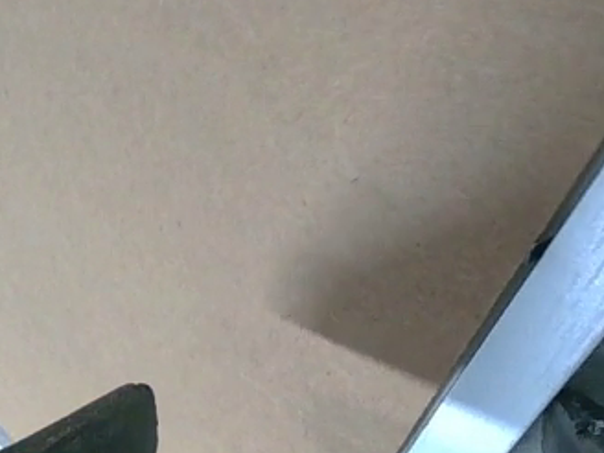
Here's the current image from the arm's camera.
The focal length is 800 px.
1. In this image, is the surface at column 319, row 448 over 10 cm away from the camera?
Yes
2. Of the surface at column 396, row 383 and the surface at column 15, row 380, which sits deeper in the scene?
The surface at column 15, row 380
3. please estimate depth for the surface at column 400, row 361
Around 16.6 cm
